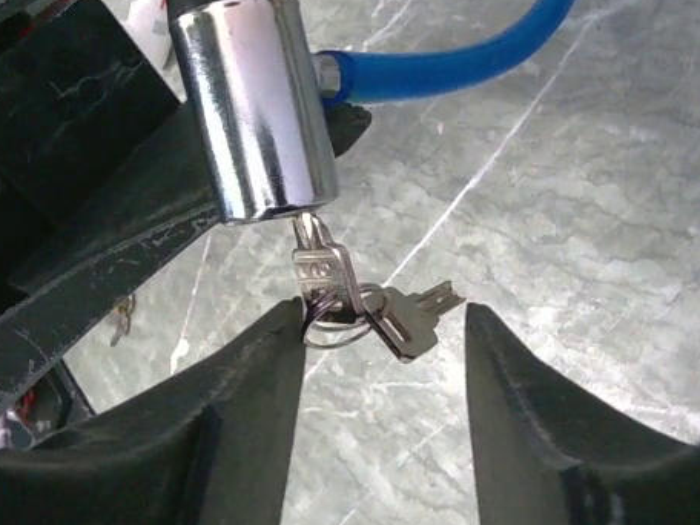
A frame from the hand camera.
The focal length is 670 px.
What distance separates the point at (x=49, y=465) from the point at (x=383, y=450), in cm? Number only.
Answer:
31.0
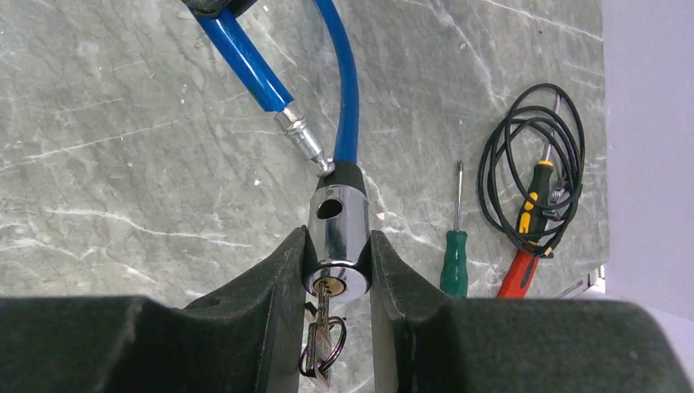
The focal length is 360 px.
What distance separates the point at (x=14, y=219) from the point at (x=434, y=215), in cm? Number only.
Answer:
33.4
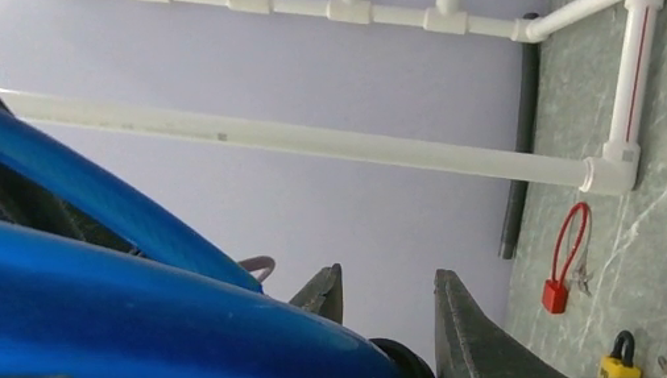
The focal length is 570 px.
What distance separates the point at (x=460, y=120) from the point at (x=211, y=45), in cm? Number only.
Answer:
40.8
